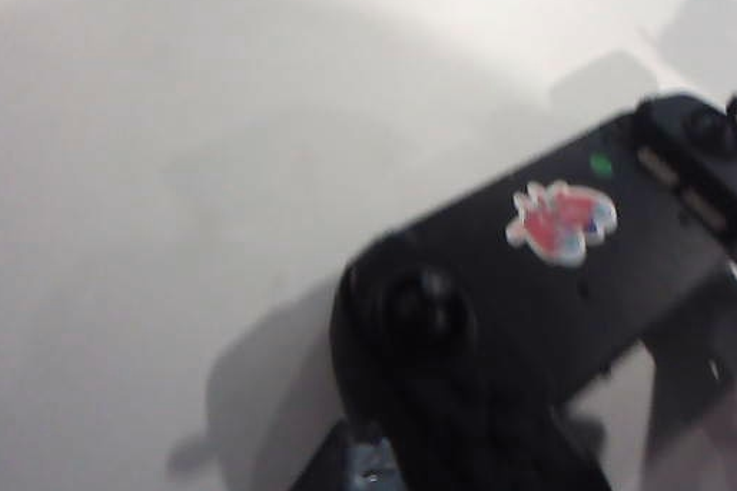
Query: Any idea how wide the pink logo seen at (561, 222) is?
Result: 3.9 cm.
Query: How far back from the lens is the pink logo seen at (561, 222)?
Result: 25.4 cm.
